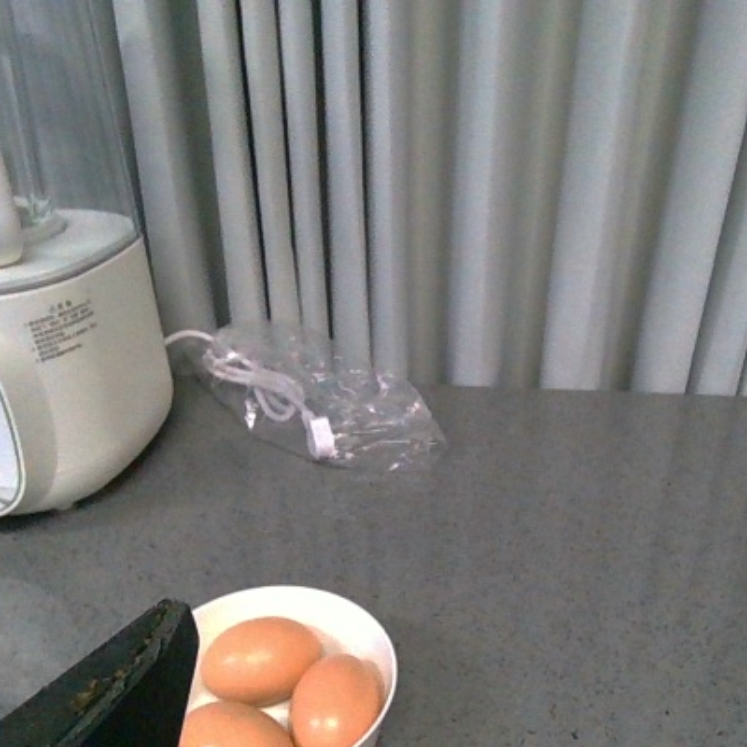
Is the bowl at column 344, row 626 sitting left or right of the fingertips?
Confirmed: left.
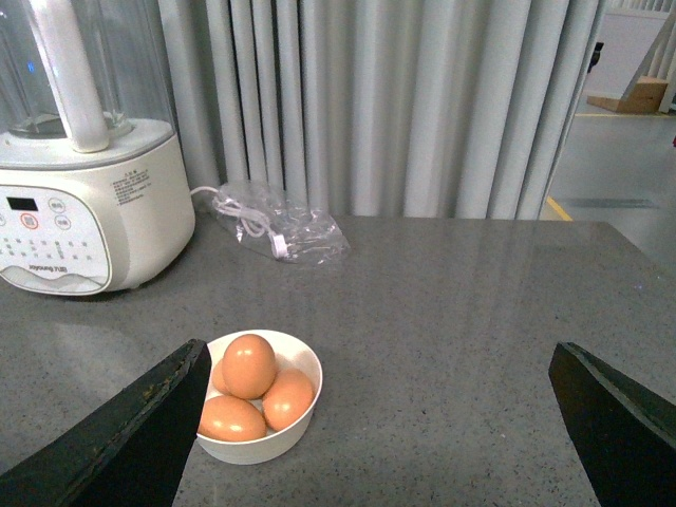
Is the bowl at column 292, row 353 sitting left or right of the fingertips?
Confirmed: left.
